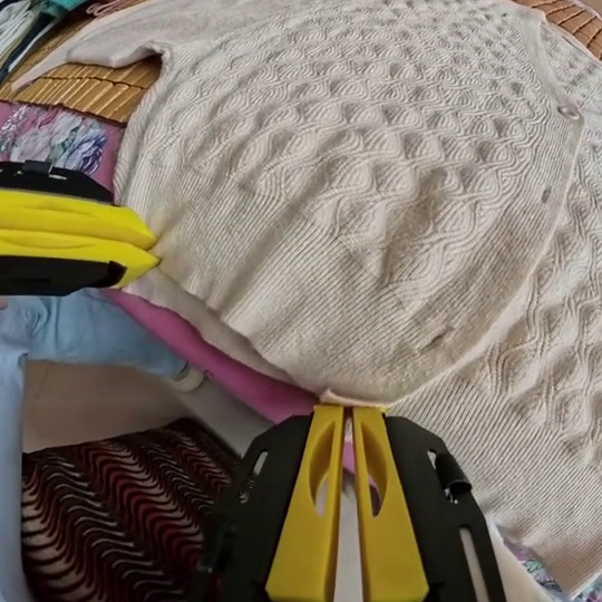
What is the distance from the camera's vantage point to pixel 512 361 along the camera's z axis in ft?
0.426

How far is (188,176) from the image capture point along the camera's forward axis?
179mm

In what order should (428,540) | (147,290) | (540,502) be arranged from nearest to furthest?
(428,540) < (540,502) < (147,290)

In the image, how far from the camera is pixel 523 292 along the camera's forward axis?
0.455 feet

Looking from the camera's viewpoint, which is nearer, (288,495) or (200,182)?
(288,495)

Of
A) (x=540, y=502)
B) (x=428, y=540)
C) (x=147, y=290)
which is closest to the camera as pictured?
(x=428, y=540)

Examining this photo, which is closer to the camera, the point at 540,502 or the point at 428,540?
the point at 428,540

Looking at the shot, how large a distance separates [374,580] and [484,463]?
0.114 meters

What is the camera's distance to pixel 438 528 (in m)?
0.053

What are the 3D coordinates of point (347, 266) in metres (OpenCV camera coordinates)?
(0.021, -0.017, 0.151)

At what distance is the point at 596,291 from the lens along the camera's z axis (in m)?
0.134

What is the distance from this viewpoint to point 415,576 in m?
0.043

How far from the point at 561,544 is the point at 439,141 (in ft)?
0.849

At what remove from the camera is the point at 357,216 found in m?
0.157

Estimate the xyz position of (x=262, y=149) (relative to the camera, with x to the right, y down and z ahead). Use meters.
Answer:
(-0.023, -0.087, 0.175)

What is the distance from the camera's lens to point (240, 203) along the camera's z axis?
0.168 m

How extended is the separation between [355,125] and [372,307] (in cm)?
11.4

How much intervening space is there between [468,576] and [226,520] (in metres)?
0.059

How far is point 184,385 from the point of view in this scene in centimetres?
63.7

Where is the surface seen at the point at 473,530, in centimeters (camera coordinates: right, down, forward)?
(4.0, 5.1, 5.1)

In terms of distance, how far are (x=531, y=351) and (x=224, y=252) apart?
0.164m

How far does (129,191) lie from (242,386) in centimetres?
14.3
